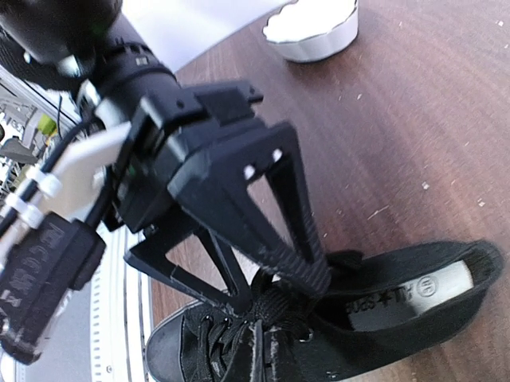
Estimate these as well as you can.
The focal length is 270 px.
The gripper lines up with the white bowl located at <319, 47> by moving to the right.
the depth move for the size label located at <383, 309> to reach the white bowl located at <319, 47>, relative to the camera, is farther
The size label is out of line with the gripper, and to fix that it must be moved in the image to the left.
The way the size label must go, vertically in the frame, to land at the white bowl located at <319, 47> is up.
